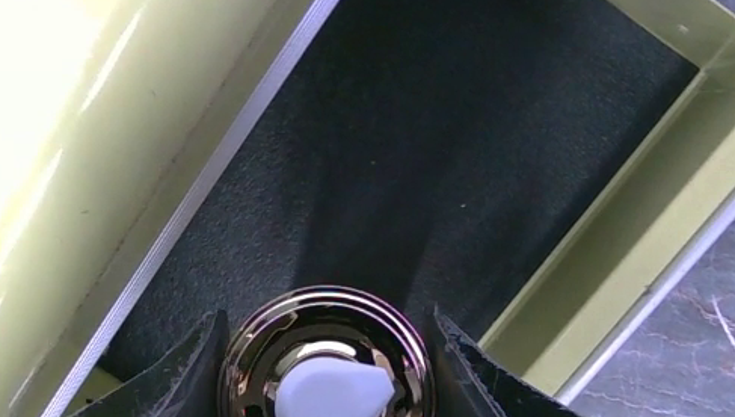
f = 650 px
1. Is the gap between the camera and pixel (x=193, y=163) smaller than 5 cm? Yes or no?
no
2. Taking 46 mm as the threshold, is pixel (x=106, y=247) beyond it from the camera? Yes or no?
yes
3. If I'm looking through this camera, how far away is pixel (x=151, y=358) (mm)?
about 263 mm
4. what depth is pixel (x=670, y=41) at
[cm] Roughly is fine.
about 23 cm
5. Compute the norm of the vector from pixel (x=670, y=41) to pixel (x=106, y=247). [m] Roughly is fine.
about 0.20 m
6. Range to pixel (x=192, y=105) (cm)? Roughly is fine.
about 10 cm
